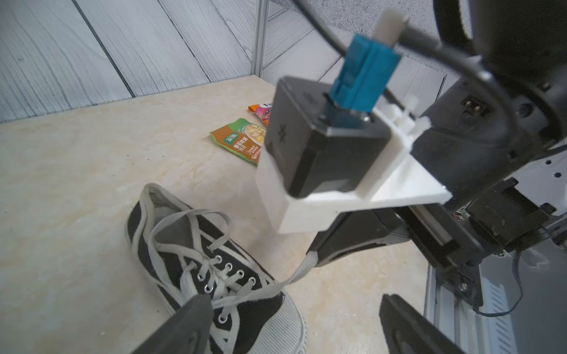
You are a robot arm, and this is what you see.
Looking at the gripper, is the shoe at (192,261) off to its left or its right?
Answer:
left
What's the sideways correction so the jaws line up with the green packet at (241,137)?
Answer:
4.1 inches to the left
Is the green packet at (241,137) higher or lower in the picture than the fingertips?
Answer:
higher
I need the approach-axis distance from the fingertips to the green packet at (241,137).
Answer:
about 14.2 inches
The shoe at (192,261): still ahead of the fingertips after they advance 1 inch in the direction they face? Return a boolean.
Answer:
true
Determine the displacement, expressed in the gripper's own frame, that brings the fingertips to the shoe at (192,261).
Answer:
3.7 inches to the left, 2.2 inches down and 3.0 inches forward
